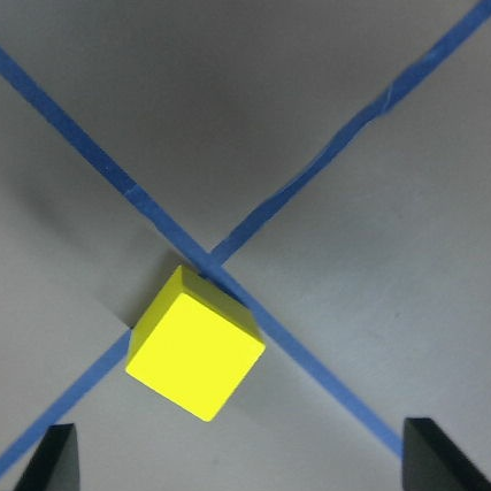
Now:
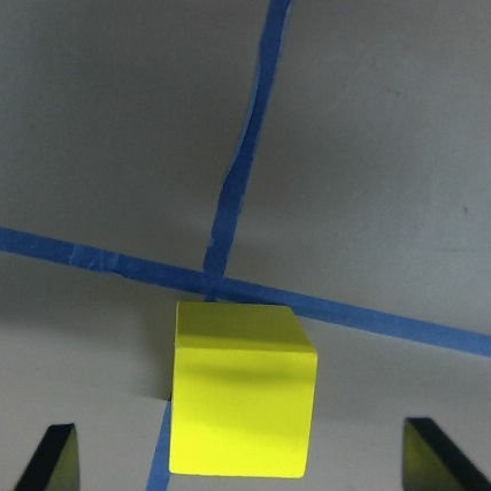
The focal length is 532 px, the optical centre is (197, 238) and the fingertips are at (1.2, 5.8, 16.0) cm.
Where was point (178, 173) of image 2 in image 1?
[235, 180]
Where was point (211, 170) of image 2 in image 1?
[257, 191]
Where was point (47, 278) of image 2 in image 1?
[103, 196]
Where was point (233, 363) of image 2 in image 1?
[210, 323]
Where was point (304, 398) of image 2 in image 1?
[239, 372]
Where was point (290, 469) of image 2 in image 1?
[202, 412]
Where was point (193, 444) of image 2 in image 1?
[152, 360]
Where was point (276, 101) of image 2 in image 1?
[325, 175]
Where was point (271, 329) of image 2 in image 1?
[239, 317]
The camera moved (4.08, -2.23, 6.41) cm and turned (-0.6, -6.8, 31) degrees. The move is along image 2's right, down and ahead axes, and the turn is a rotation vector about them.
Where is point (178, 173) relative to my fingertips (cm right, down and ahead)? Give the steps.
In image 1: (235, 180)
Lens distortion: small
Corrected for the turn = (235, 180) rotated by (0.6, 6.8, -31) degrees = (259, 146)
Parallax in x = 259 - 178 = 81 px
Pixels from centre = 259 - 197 = 62 px
Depth = (focal length × move right - pixels from centre × move ahead) / parallax = (532 × 4.08 - 62 × 6.41) / 81 = (2170.56 - 397.42) / 81 = 1773.14 / 81 = 21.9 cm
Right of the camera = (x - centre x) × depth / focal length = (178 - 197) × 21.9 / 532 = -0.8 cm
Down from the camera = (y - centre y) × depth / focal length = (173 - 238) × 21.9 / 532 = -2.7 cm
From the fingertips = (right, down, depth) - fingertips = (-0.8, -2.7, 21.9) - (1.2, 5.8, 16.0) = (-2.0, -8.5, 5.9) cm
Between the fingers? no
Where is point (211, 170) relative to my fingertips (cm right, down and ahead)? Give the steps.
In image 1: (257, 191)
Lens distortion: small
Corrected for the turn = (257, 191) rotated by (0.6, 6.8, -31) degrees = (284, 143)
Parallax in x = 284 - 211 = 73 px
Pixels from centre = 284 - 197 = 87 px
Depth = (focal length × move right - pixels from centre × move ahead) / parallax = (532 × 4.08 - 87 × 6.41) / 73 = (2170.56 - 557.67) / 73 = 1612.89 / 73 = 22.1 cm
Right of the camera = (x - centre x) × depth / focal length = (211 - 197) × 22.1 / 532 = 0.6 cm
Down from the camera = (y - centre y) × depth / focal length = (170 - 238) × 22.1 / 532 = -2.8 cm
From the fingertips = (right, down, depth) - fingertips = (0.6, -2.8, 22.1) - (1.2, 5.8, 16.0) = (-0.6, -8.6, 6.1) cm
Between the fingers? no
